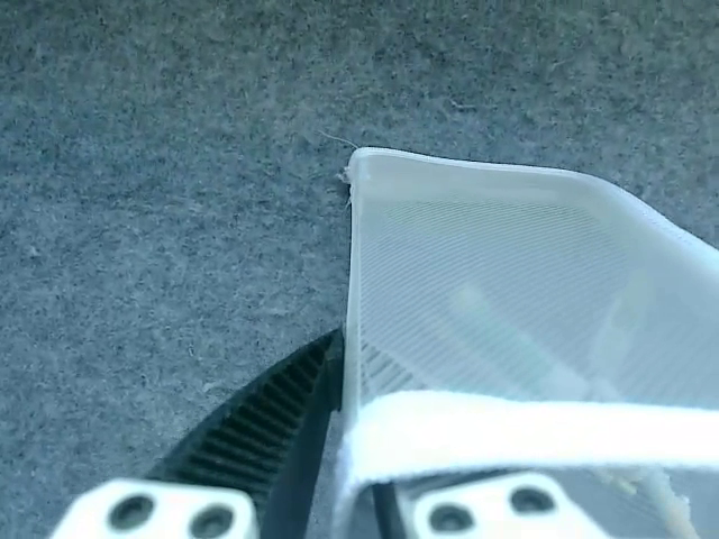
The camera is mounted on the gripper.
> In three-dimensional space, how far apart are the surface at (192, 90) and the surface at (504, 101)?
17.0cm.
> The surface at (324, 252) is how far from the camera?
27.3cm.
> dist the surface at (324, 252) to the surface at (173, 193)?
8.8cm.
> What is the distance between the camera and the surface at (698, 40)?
27.3cm.
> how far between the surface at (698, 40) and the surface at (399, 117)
16.6cm.
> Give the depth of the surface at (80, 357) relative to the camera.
27.4cm.
